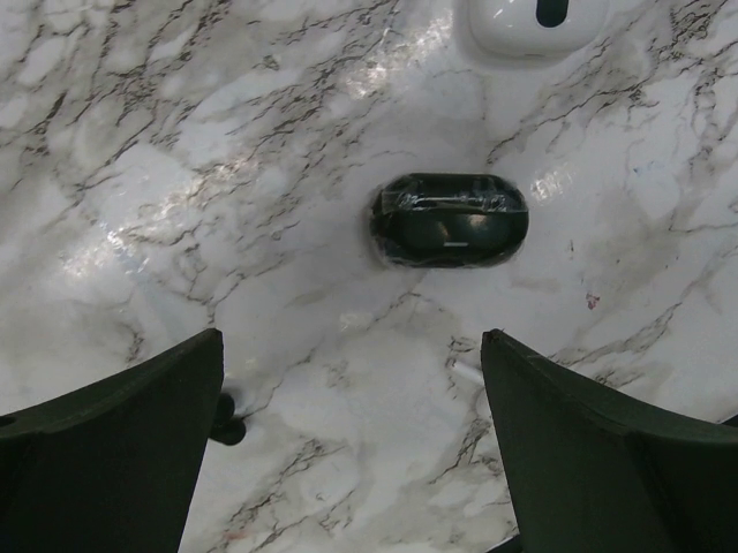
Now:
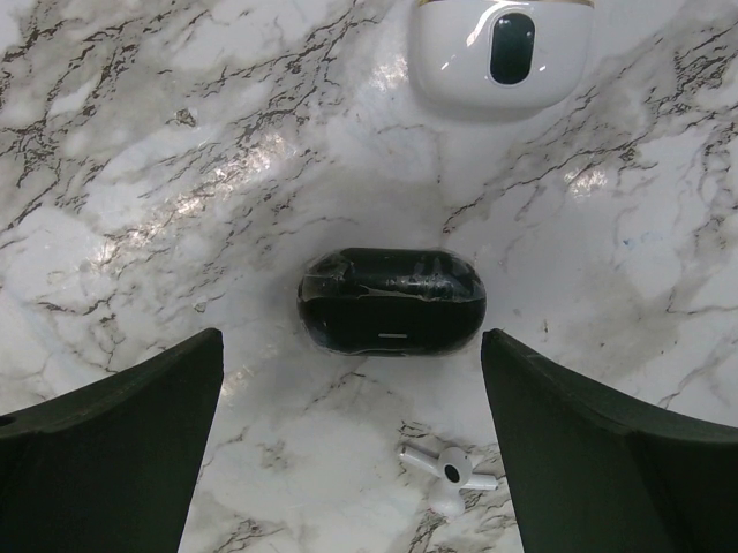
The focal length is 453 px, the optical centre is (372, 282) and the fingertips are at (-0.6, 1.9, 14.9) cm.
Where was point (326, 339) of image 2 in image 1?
[400, 250]
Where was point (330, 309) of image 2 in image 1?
[404, 221]
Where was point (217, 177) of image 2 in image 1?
[296, 116]
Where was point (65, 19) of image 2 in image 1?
out of view
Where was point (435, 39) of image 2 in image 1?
out of view
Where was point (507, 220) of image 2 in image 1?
[540, 152]
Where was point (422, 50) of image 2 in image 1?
[477, 1]
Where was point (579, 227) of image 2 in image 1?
[598, 157]
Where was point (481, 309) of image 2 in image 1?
[526, 222]
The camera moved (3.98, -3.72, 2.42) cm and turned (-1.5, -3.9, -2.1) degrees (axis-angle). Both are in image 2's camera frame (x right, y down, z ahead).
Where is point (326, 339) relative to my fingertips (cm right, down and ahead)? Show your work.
In image 1: (400, 250)
Lens distortion: small
With the camera's turn undone = (400, 250) rotated by (1.5, 3.9, 2.1) degrees = (433, 239)
Disparity in x = 433 - 326 = 107 px
Pixels from centre = 433 - 372 = 61 px
Depth = (focal length · move right - pixels from centre · move ahead) / disparity = (453 · 3.98 - 61 · 2.42) / 107 = (1802.94 - 147.62) / 107 = 1655.32 / 107 = 15.5 cm
Right of the camera = (x - centre x) · depth / focal length = (326 - 372) · 15.5 / 453 = -1.6 cm
Down from the camera = (y - centre y) · depth / focal length = (339 - 282) · 15.5 / 453 = 2.0 cm
From the fingertips = (right, down, depth) - fingertips = (-1.6, 2.0, 15.5) - (-0.6, 1.9, 14.9) = (-1.0, 0.1, 0.6) cm
Between the fingers? yes
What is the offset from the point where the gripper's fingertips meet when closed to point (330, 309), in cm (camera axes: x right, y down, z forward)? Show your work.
In image 1: (404, 221)
Lens distortion: small
With the camera's turn undone = (404, 221) rotated by (1.5, 3.9, 2.1) degrees = (438, 210)
Disparity in x = 438 - 330 = 108 px
Pixels from centre = 438 - 372 = 66 px
Depth = (focal length · move right - pixels from centre · move ahead) / disparity = (453 · 3.98 - 66 · 2.42) / 108 = (1802.94 - 159.72) / 108 = 1643.22 / 108 = 15.2 cm
Right of the camera = (x - centre x) · depth / focal length = (330 - 372) · 15.2 / 453 = -1.4 cm
Down from the camera = (y - centre y) · depth / focal length = (309 - 282) · 15.2 / 453 = 0.9 cm
From the fingertips = (right, down, depth) - fingertips = (-1.4, 0.9, 15.2) - (-0.6, 1.9, 14.9) = (-0.8, -1.0, 0.3) cm
Between the fingers? maybe
